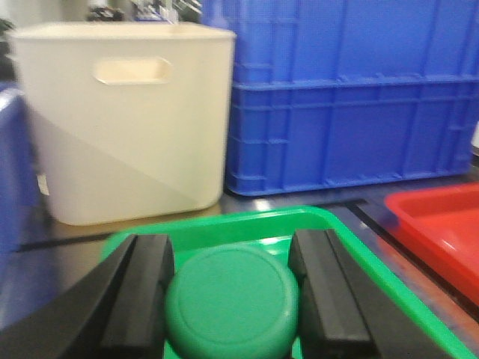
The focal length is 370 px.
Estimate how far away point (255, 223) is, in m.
0.432
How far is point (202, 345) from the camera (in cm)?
8.5
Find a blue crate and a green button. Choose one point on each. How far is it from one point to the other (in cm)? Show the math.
Blue crate: pixel (333, 134), depth ~ 53.3 cm
Green button: pixel (232, 297), depth ~ 9.4 cm
Offset in the image plane ~ 16.5 cm
Depth offset = 53.3 - 9.4 = 43.9 cm
Straight-line distance = sqrt(offset in the image plane**2 + depth offset**2) = sqrt(16.5**2 + 43.9**2) = 46.9 cm
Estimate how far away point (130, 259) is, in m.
0.100
